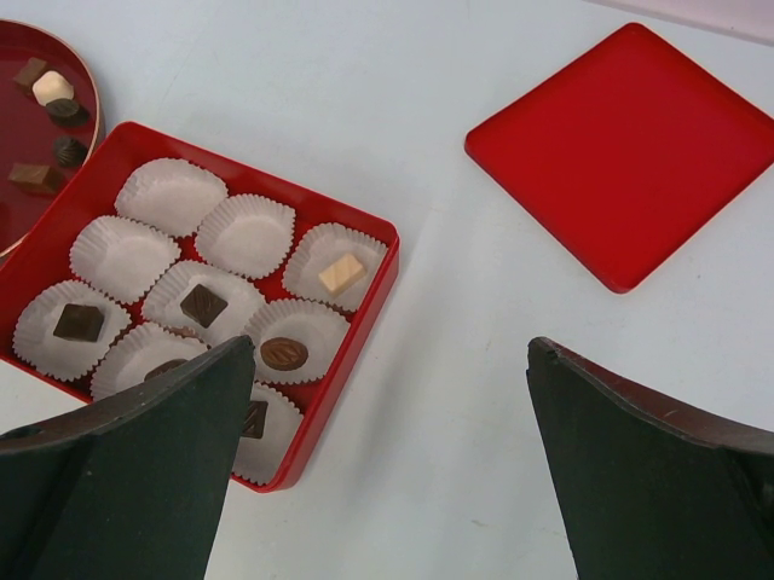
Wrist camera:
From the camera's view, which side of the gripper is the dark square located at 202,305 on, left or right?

left

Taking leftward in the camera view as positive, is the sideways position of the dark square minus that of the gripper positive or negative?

positive

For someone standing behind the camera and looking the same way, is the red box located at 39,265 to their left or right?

left

